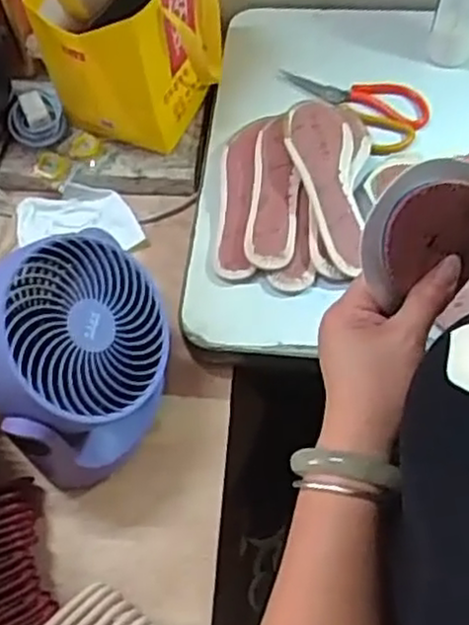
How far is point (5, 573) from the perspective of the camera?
65.6cm

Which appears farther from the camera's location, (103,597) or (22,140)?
(22,140)

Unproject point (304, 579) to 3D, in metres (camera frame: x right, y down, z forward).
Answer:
(0.039, 0.148, 0.401)

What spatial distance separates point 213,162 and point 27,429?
425 millimetres

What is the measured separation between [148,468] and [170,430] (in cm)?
4.9

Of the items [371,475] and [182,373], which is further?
[182,373]

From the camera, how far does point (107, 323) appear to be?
26.05 inches

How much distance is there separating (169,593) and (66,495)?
0.486ft

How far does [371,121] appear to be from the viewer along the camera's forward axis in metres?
0.898

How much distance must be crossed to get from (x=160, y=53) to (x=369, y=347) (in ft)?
1.764

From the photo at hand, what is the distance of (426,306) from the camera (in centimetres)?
43.5

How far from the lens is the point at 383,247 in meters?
0.420

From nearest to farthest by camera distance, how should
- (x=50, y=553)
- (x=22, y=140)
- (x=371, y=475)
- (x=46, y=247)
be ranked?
1. (x=371, y=475)
2. (x=46, y=247)
3. (x=50, y=553)
4. (x=22, y=140)

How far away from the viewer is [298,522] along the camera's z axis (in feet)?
1.370

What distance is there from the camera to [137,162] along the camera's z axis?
3.031 ft

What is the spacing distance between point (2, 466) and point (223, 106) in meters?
0.519

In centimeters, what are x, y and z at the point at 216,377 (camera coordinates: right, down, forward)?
(-2.0, 7.4, 81.8)

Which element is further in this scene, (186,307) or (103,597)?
(186,307)

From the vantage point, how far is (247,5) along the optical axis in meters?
1.004

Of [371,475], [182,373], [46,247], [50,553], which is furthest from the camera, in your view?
[182,373]

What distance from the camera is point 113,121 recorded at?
2.917ft

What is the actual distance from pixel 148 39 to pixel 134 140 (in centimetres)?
15.5

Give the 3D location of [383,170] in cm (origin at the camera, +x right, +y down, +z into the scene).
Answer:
(17.3, -16.5, 85.0)
